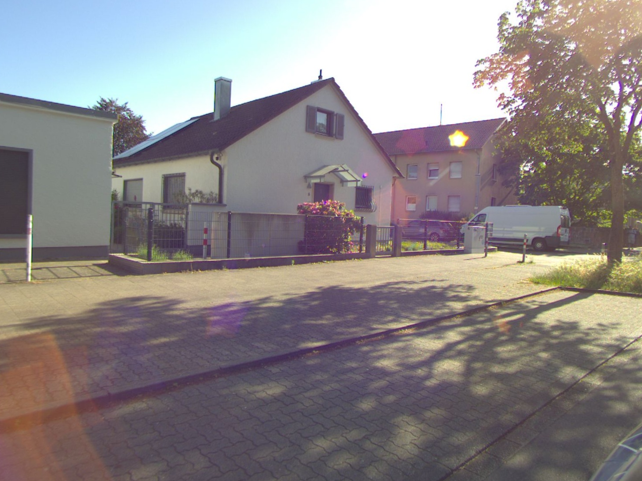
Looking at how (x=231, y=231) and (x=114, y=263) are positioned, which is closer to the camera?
(x=114, y=263)

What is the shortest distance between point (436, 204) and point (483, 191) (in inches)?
163

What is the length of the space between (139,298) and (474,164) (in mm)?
34418

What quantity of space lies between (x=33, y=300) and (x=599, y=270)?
12031mm

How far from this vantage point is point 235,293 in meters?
7.30

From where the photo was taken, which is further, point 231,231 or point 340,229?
point 340,229

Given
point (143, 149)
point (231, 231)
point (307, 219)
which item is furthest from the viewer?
point (143, 149)

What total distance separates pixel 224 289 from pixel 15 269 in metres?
4.29

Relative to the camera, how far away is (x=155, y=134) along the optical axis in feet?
68.2

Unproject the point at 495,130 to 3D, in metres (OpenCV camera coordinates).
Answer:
(5.19, -3.16, 13.57)

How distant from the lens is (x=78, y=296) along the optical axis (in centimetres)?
629

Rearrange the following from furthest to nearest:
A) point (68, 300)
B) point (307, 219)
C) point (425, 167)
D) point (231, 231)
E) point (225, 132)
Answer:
point (425, 167)
point (225, 132)
point (307, 219)
point (231, 231)
point (68, 300)

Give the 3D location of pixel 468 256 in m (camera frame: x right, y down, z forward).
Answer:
(5.01, 0.52, 15.59)

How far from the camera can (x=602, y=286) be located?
33.8 ft

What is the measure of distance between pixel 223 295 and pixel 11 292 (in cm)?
314

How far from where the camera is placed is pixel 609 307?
27.6 ft

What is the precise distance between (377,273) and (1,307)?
7.59 m

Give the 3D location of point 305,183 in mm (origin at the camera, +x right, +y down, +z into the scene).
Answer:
(-580, -1944, 15529)

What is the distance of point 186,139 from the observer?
648 inches

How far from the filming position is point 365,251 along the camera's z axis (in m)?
13.5

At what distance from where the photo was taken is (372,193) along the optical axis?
18291mm

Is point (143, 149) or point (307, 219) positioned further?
point (143, 149)

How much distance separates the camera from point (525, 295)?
29.3ft
